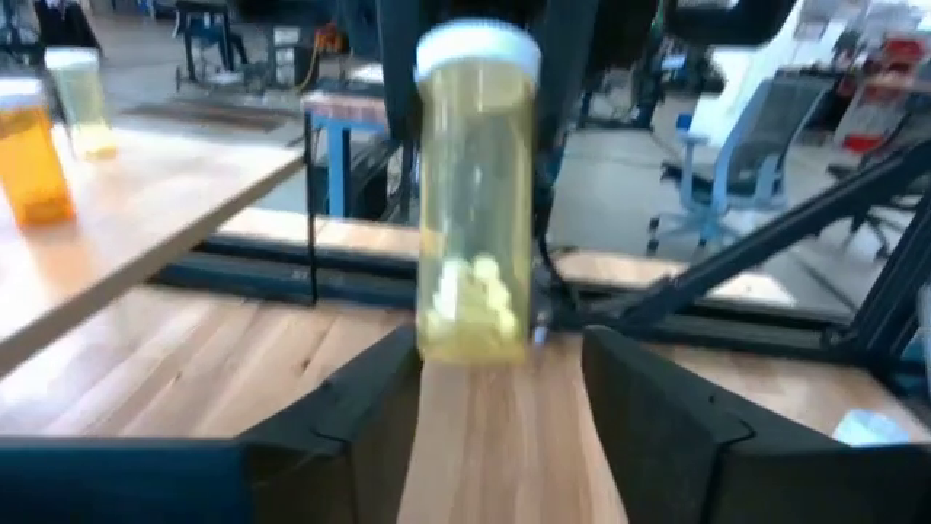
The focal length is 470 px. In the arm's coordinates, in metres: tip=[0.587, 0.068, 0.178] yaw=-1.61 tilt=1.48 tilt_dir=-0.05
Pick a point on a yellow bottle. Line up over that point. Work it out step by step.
Yellow bottle: pixel (473, 205)
Going straight down, the gripper lands at: (512, 348)
Gap right in the image ~ -0.012 m
Gap up in the image ~ 0.000 m
Image right, in the arm's axes = (cos(yaw), sin(yaw)) = (cos(-1.61), sin(-1.61)) = (-0.039, -0.999)
Image up, in the arm's axes = (-sin(yaw), cos(yaw)) = (0.999, -0.039)
Move = gap right * image right + gap up * image up = -0.012 * (-0.039, -0.999) + 0.000 * (0.999, -0.039) = (0.000, 0.012) m
Target = tip + move = (0.587, 0.068) + (0.000, 0.012) = (0.587, 0.080) m
Distance to move = sqrt(0.000**2 + 0.012**2) = 0.012 m
Lined up before the move (within 0.02 m)? 0.012 < 0.02, so yes
